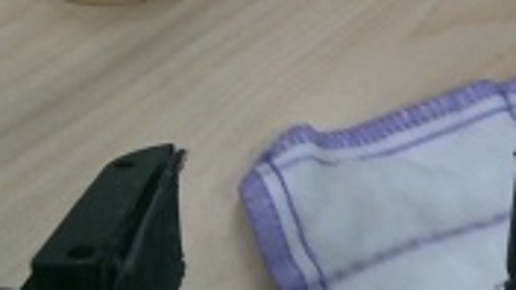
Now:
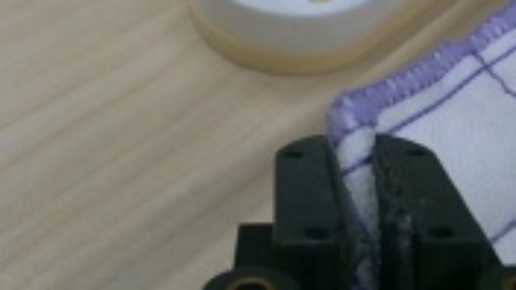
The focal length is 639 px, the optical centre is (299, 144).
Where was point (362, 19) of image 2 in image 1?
out of view
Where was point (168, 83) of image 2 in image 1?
out of view
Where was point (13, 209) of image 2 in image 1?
out of view
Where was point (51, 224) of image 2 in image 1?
out of view
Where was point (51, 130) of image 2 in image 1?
out of view
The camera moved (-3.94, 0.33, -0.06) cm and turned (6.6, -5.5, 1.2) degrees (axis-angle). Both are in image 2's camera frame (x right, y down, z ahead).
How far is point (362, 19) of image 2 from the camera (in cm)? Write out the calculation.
In image 1: out of view, so can't triangulate
Estimated depth: about 18.9 cm
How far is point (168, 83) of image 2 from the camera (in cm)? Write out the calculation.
In image 1: out of view, so can't triangulate
Estimated depth: about 19.4 cm
